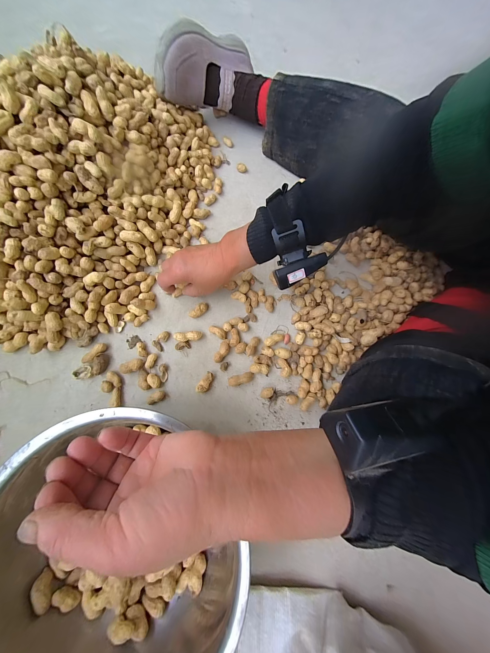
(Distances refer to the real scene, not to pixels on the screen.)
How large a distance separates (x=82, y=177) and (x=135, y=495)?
1.307 feet

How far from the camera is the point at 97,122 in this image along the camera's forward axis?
0.332 m

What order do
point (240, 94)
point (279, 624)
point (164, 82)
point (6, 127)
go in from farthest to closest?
point (240, 94), point (164, 82), point (6, 127), point (279, 624)

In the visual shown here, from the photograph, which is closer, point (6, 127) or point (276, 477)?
point (276, 477)

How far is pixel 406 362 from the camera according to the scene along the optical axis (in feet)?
0.787

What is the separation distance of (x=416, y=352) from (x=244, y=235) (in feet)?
0.787

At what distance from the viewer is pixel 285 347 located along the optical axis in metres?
0.350

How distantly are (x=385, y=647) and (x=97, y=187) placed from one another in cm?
64.9

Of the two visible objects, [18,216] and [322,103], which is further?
[322,103]

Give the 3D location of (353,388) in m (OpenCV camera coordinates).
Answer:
(0.126, 0.072, 0.253)

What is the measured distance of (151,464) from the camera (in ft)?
0.526

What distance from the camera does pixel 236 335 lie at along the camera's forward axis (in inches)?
13.41

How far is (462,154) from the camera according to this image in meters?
0.158

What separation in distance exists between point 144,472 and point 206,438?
0.185 ft

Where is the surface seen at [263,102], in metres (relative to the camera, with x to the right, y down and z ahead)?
(0.034, -0.413, 0.403)

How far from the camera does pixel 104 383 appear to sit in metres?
0.312

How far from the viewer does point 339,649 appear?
8.40 inches

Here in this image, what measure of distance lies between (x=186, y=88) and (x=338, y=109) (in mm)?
284

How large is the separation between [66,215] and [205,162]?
0.266 m

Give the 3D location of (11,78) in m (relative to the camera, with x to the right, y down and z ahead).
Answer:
(-0.307, -0.327, 0.288)

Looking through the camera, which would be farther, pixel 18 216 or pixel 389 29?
pixel 389 29

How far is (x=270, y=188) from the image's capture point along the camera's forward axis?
44.3 centimetres

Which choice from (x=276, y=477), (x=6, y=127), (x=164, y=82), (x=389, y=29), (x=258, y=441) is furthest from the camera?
(x=389, y=29)
